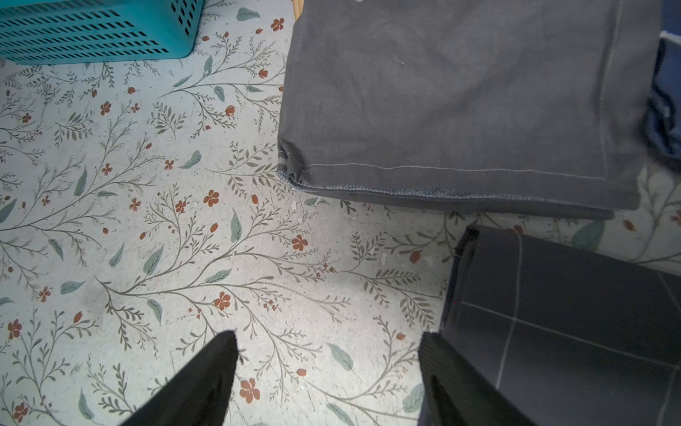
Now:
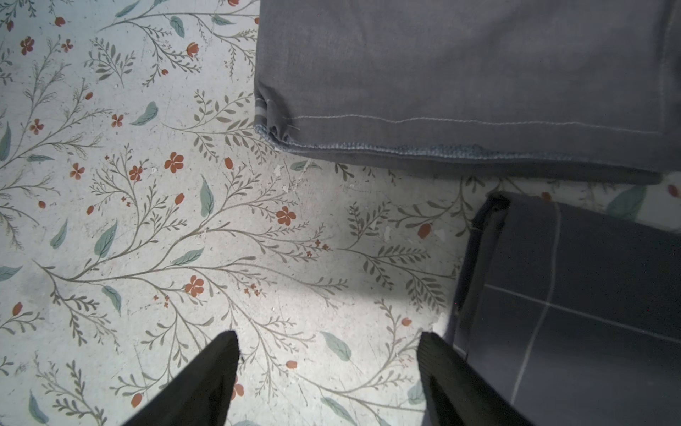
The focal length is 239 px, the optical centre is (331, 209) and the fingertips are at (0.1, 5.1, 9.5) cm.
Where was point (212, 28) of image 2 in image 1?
[246, 95]
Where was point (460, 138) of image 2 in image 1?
[439, 181]
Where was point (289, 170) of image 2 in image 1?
[303, 205]
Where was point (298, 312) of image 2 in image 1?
[308, 325]
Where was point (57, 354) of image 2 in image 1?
[106, 357]
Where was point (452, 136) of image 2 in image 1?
[433, 180]
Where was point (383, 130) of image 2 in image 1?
[377, 175]
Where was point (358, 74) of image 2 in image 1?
[358, 132]
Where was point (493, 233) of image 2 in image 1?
[467, 259]
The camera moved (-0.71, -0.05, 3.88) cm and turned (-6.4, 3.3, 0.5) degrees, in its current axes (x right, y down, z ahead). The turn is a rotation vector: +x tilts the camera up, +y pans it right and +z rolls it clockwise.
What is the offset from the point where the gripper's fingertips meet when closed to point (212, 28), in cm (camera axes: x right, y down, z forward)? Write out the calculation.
Match in image 1: (246, 95)
Lens distortion: small, but non-square pixels can throw off triangulation
Estimated depth ≈ 21.0 cm
Right of the camera ≈ -10.5 cm
Down from the camera ≈ -14.8 cm
From the fingertips = (right, down, depth) - fingertips = (-10.5, -14.8, 21.0) - (0.1, 5.1, 9.5) = (-10.6, -19.9, 11.5) cm
Between the fingers? no
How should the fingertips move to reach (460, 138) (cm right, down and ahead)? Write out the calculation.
Match in image 1: (439, 181)
Lens distortion: small
Without the rotation = (439, 181) rotated by (6.4, -3.3, -0.5) degrees = (424, 154)
Shift in x = 424 - 460 = -36 px
Pixels from centre = 424 - 331 = 93 px
Depth = (focal length · move right - pixels from centre · move ahead) / shift = (239 · (-0.71) - 93 · 3.88) / (-36) = (-169.69 - 360.84) / (-36) = -530.53 / (-36) = 14.7 cm
Right of the camera ≈ 7.9 cm
Down from the camera ≈ -4.1 cm
From the fingertips = (right, down, depth) - fingertips = (7.9, -4.1, 14.7) - (0.1, 5.1, 9.5) = (7.8, -9.2, 5.2) cm
Between the fingers? no
